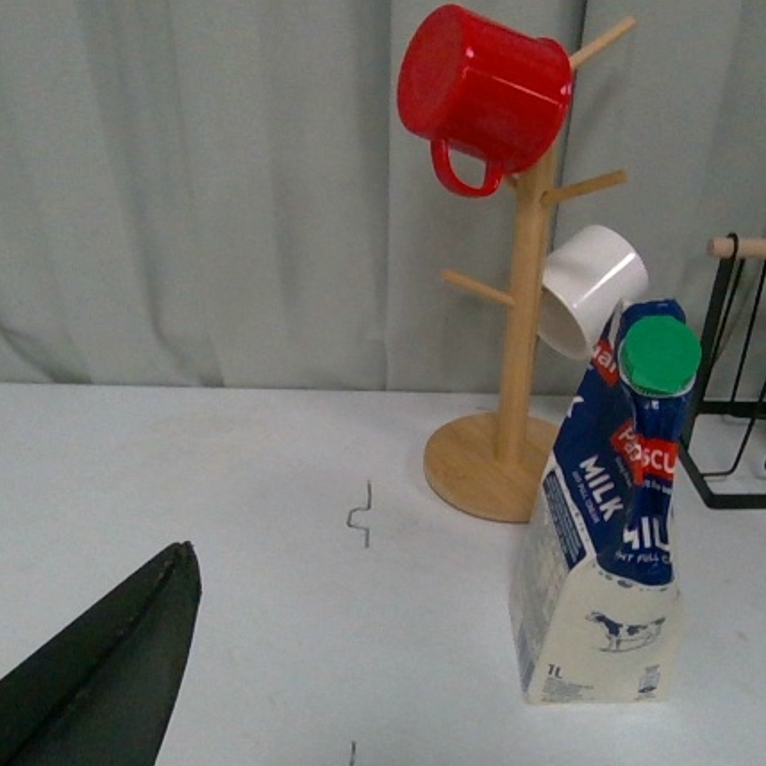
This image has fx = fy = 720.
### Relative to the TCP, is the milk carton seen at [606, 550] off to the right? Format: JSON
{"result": true}

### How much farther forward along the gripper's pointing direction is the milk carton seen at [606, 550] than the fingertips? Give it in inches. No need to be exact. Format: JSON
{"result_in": 6}

